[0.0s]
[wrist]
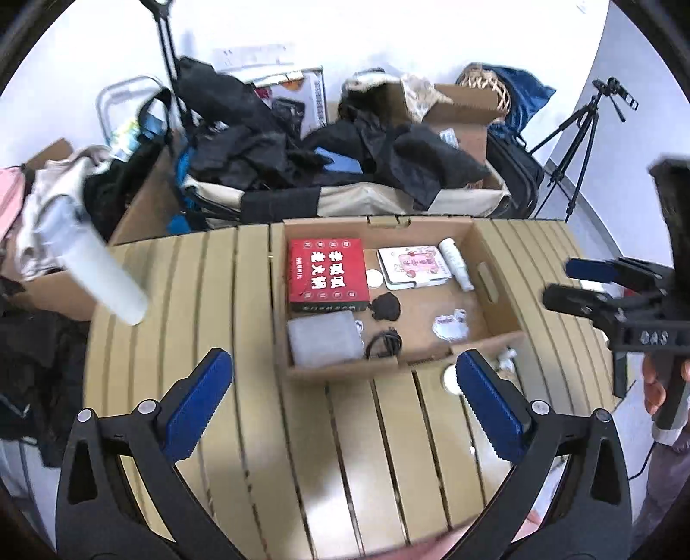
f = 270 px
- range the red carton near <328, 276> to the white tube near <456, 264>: 21 centimetres.
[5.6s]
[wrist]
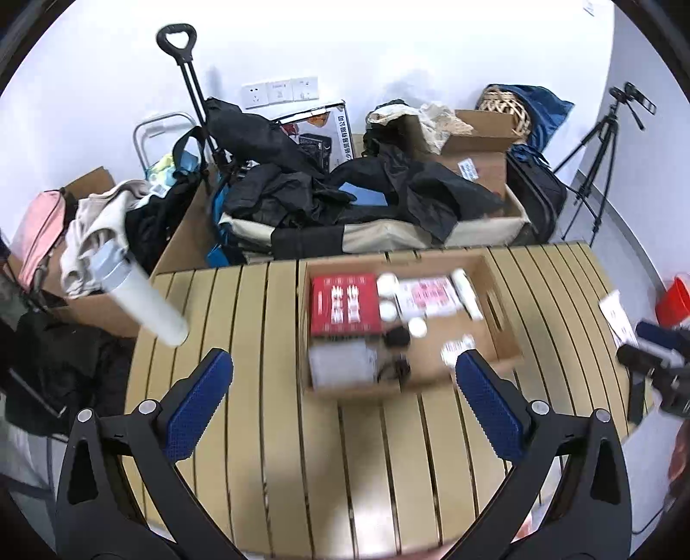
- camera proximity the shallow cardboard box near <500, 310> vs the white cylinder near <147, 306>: The white cylinder.
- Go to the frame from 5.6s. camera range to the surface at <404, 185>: 50 centimetres.
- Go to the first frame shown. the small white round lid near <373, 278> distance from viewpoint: 39 centimetres.
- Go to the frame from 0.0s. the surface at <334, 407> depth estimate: 30 centimetres.
